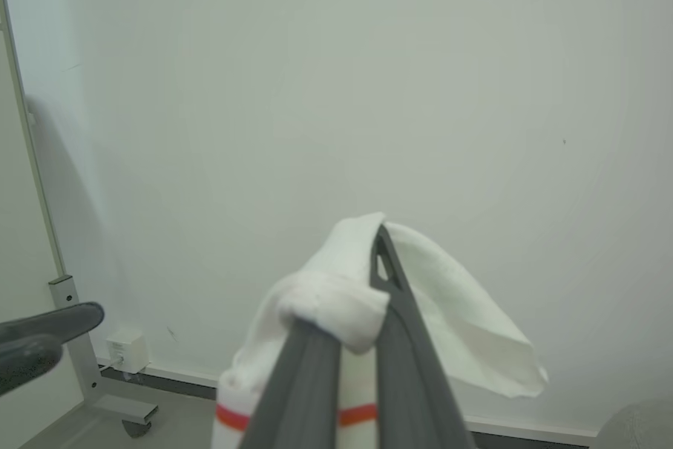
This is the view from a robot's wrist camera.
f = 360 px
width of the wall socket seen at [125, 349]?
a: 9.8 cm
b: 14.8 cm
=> a
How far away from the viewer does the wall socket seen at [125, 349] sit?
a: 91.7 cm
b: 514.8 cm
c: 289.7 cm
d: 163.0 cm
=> a
